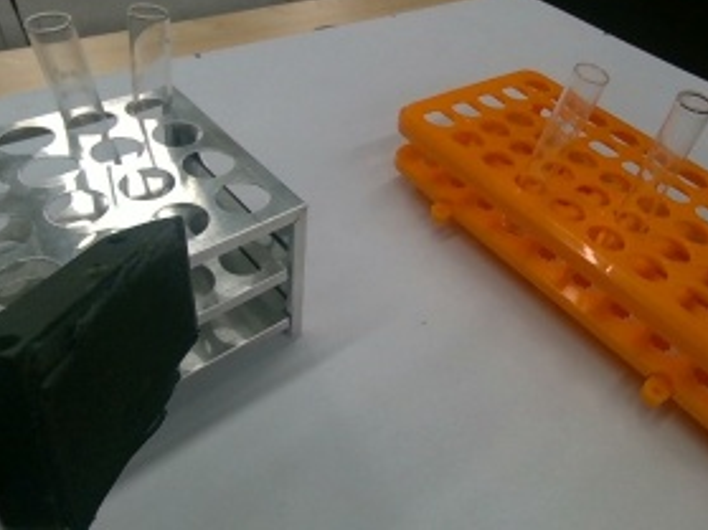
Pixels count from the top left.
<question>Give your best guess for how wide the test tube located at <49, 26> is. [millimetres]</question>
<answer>15</answer>
